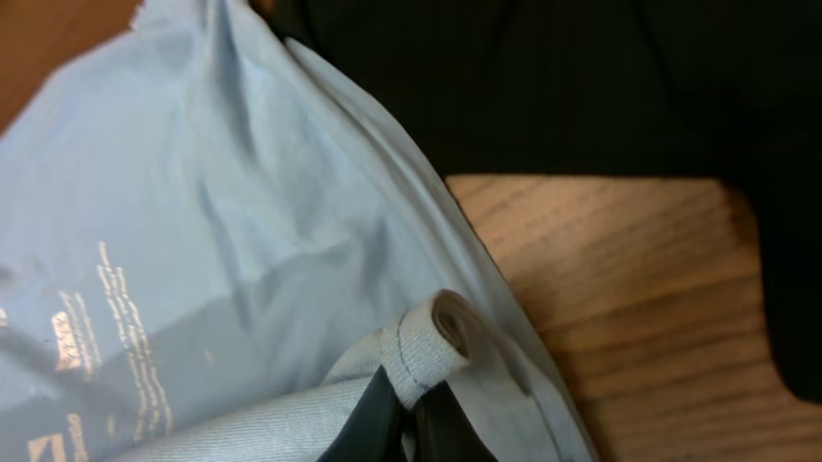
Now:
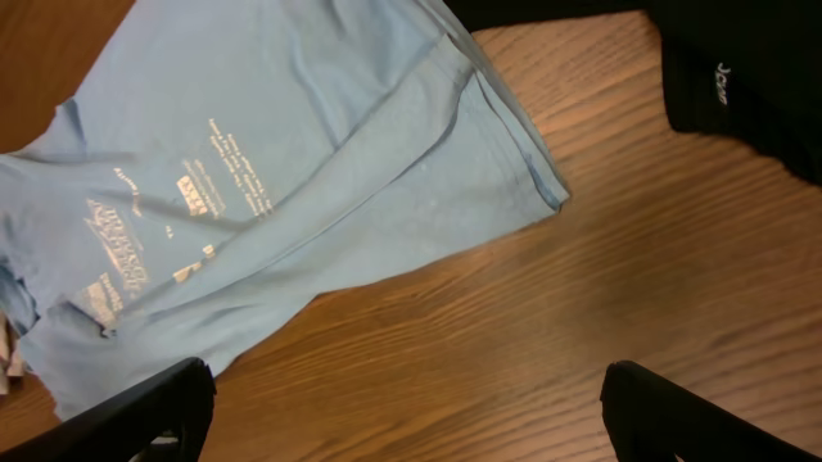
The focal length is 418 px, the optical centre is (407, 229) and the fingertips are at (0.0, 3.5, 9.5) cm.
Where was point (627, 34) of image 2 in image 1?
[696, 214]
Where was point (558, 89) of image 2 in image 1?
[578, 284]
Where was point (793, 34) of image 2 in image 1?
out of view
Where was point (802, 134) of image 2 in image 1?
out of view
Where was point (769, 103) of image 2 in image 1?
out of view
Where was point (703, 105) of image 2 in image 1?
out of view
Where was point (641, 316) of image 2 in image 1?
out of view
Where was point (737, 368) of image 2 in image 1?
out of view
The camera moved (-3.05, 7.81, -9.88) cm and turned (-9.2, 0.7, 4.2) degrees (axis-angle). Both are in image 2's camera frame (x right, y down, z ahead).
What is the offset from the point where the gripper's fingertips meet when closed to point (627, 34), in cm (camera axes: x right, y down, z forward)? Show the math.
Match in image 1: (696, 214)
Lens distortion: small
Without the rotation = (696, 214) rotated by (9.2, -0.7, -4.2) degrees = (691, 125)
Shift in y = 125 - 34 = 91 px
Pixels from centre = 125 - 229 = -104 px
Depth = (focal length * move down - pixels from centre * move ahead) / shift = (418 * 7.81 - (-104) * (-9.88)) / 91 = (3264.58 - 1027.52) / 91 = 2237.06 / 91 = 24.6 cm
Right of the camera ~ 13.2 cm
Down from the camera ~ -11.6 cm
Offset = (right, down, depth) - fingertips = (13.2, -11.6, 24.6) - (0.0, 3.5, 9.5) = (13.2, -15.1, 15.1) cm
Would the fingertips close on that exact spot? no
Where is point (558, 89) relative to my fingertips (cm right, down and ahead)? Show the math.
Match in image 1: (578, 284)
Lens distortion: small
Without the rotation = (578, 284) rotated by (9.2, -0.7, -4.2) degrees = (572, 204)
Shift in y = 204 - 89 = 115 px
Pixels from centre = 204 - 229 = -25 px
Depth = (focal length * move down - pixels from centre * move ahead) / shift = (418 * 7.81 - (-25) * (-9.88)) / 115 = (3264.58 - 247) / 115 = 3017.58 / 115 = 26.2 cm
Right of the camera = (x - centre x) * depth / focal length = (558 - 407) * 26.2 / 418 = 9.5 cm
Down from the camera = (y - centre y) * depth / focal length = (89 - 229) * 26.2 / 418 = -8.8 cm
Offset = (right, down, depth) - fingertips = (9.5, -8.8, 26.2) - (0.0, 3.5, 9.5) = (9.5, -12.3, 16.7) cm
Would the fingertips close on that exact spot? no
